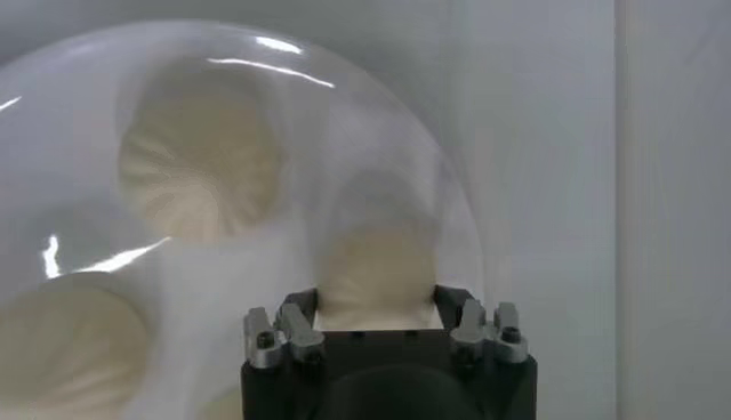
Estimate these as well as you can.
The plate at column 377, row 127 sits 23.1 centimetres from the camera.
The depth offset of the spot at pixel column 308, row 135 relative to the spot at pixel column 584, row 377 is -8.9 centimetres.
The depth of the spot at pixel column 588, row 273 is 30.9 centimetres.
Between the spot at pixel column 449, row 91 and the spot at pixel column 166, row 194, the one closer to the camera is the spot at pixel column 166, row 194.
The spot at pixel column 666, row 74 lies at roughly 30.1 centimetres from the camera.
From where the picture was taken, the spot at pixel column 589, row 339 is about 31.5 centimetres away.
